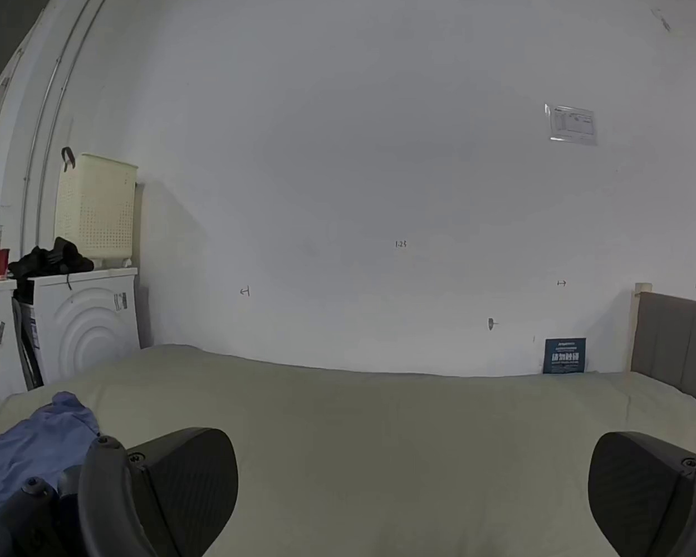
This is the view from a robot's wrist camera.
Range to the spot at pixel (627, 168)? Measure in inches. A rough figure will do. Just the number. 34
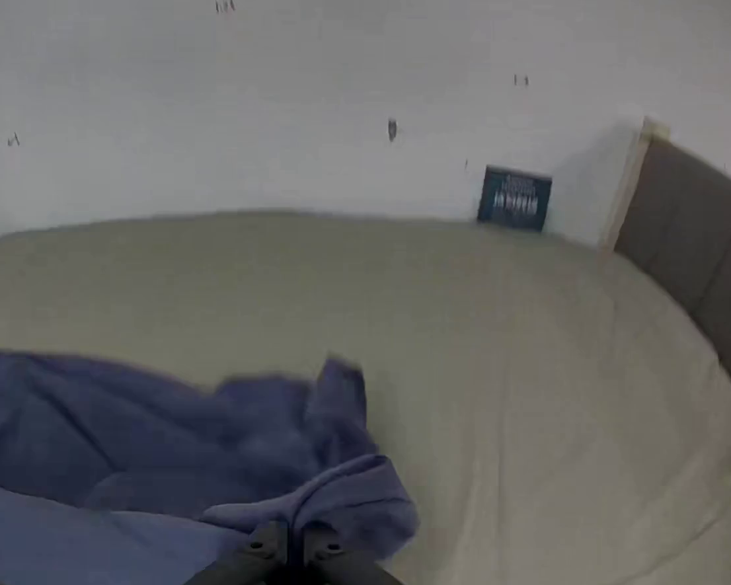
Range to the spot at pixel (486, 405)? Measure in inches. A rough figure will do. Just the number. 15
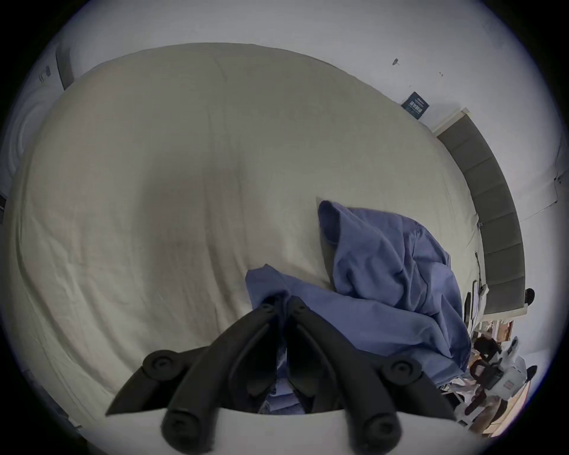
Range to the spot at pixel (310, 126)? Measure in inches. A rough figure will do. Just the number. 9
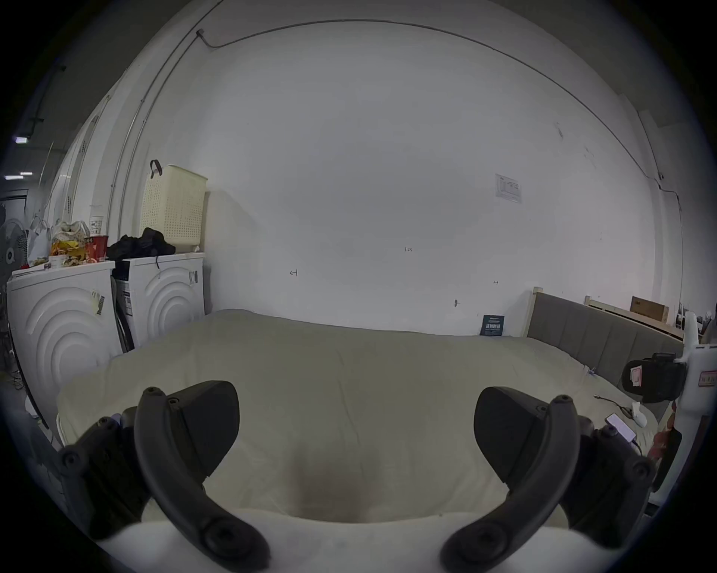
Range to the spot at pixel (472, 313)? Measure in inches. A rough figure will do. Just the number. 47
